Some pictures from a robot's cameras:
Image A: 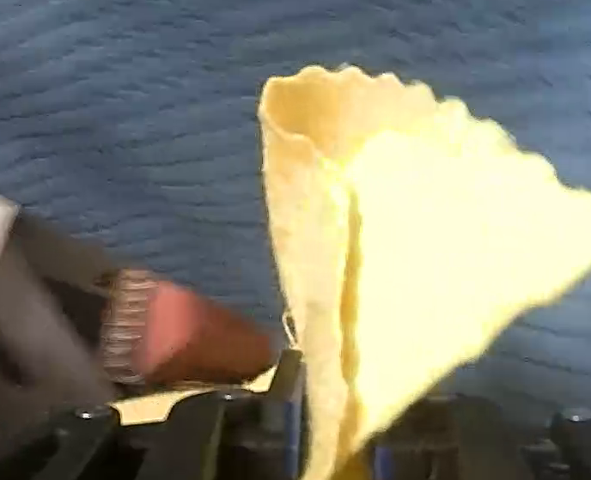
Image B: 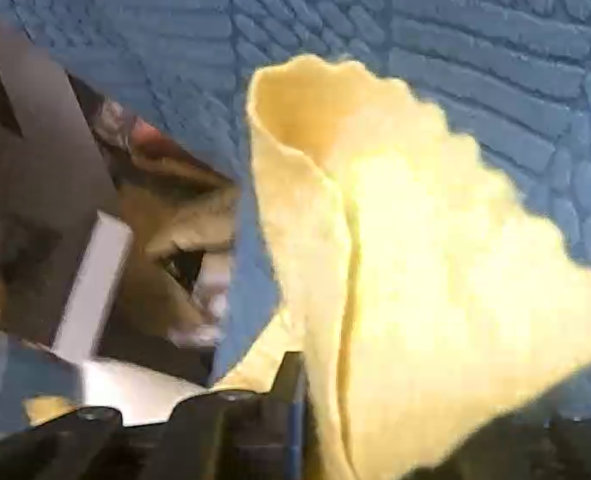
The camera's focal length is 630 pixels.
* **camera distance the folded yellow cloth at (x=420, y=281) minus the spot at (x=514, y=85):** -3 inches
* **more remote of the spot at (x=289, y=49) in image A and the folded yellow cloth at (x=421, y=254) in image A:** the spot at (x=289, y=49) in image A
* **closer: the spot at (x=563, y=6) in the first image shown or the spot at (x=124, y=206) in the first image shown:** the spot at (x=563, y=6) in the first image shown
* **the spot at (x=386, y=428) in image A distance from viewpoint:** 4 inches
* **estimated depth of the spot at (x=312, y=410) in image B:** 4 inches
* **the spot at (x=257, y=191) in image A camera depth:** 11 inches
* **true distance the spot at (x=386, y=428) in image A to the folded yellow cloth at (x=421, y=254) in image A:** 1 inch
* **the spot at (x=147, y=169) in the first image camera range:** 11 inches
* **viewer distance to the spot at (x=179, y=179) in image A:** 11 inches
